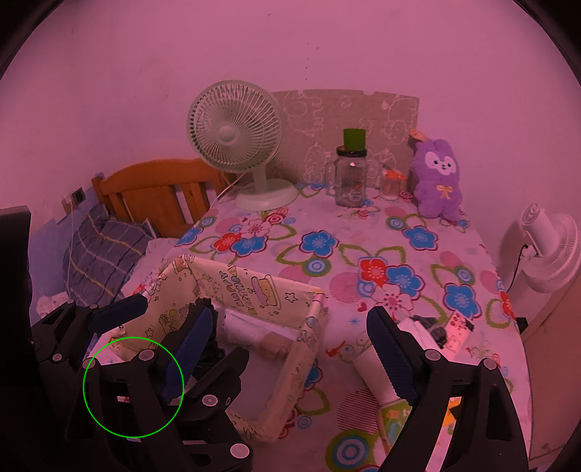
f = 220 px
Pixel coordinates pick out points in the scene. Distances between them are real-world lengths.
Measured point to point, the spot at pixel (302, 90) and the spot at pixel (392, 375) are 63.3 cm apart.
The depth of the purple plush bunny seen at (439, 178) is 42.3 cm.
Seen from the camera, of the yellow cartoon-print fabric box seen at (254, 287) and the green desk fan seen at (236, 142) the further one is the green desk fan.
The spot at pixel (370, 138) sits 52.7 cm from the camera.
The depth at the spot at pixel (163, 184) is 77.1 cm.
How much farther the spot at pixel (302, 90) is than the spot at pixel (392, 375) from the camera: 41.3 cm.
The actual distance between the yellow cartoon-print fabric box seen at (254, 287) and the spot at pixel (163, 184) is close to 76.0 cm.
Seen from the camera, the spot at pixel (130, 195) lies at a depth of 86.7 cm.
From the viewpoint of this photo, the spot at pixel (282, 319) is 25.9 cm away.
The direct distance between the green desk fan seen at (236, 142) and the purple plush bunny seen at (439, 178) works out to 46.6 cm.
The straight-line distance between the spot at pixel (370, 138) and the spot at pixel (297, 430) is 64.2 cm.
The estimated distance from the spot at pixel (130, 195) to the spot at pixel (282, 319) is 103.4 cm.
